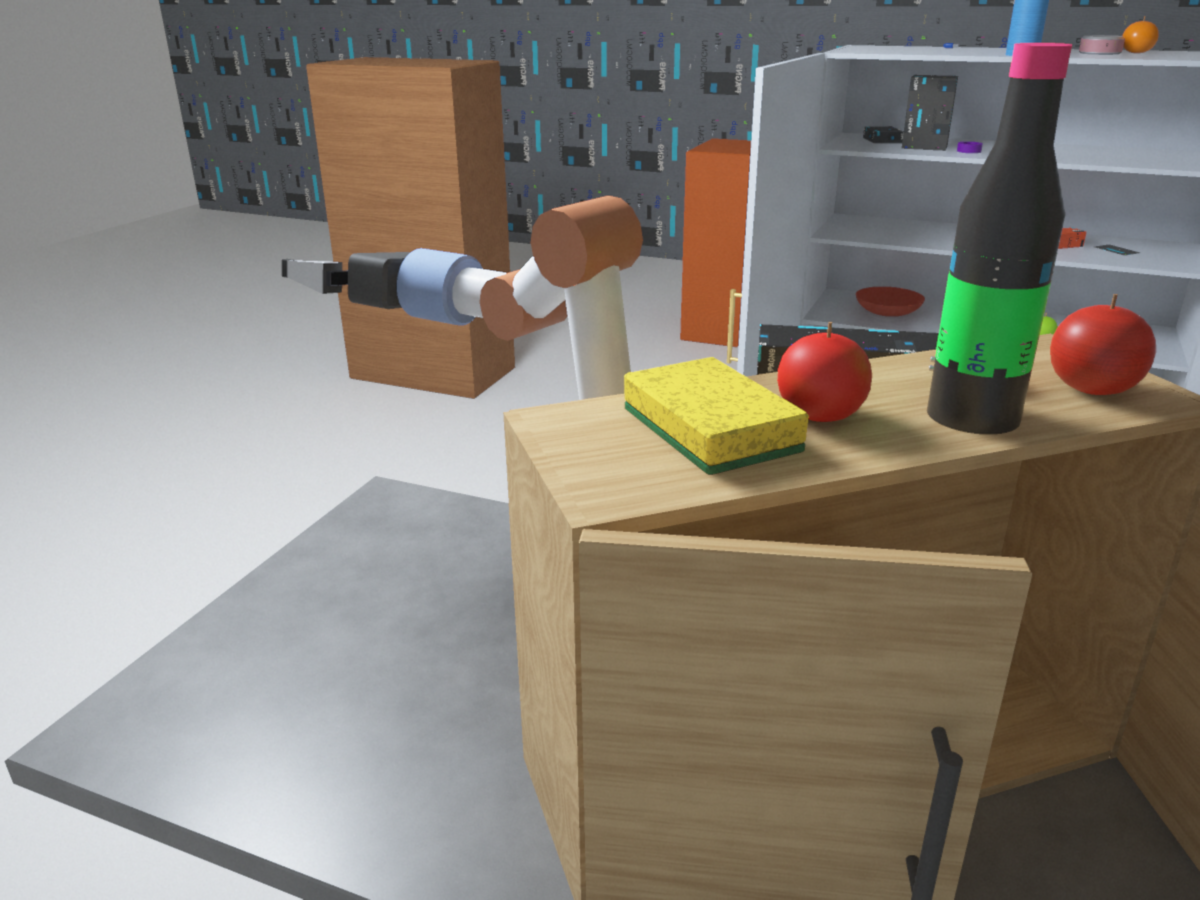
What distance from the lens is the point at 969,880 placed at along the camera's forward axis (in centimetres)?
67.5

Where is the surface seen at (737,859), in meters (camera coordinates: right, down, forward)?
(0.086, 0.256, 0.583)

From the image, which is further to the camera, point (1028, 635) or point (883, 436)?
point (1028, 635)

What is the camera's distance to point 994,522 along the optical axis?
0.847 m

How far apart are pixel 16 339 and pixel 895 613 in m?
3.940

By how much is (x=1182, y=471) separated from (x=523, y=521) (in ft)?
1.553

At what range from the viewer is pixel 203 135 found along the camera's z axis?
5.393 m

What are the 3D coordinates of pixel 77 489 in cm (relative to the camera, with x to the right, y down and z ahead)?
(-140.6, 10.6, 251.0)

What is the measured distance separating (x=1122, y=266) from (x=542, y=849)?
76.35 inches

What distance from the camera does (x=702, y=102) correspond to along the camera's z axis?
4164mm

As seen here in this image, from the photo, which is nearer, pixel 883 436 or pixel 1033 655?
pixel 883 436

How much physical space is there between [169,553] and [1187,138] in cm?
257.0

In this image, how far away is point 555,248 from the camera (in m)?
0.707

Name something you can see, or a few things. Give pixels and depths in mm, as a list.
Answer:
- sponge (715,414): 573 mm

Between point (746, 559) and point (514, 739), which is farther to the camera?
point (514, 739)

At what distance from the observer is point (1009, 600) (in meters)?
0.474

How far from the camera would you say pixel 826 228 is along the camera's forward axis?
238.9 centimetres

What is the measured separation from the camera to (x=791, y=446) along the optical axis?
1.899ft
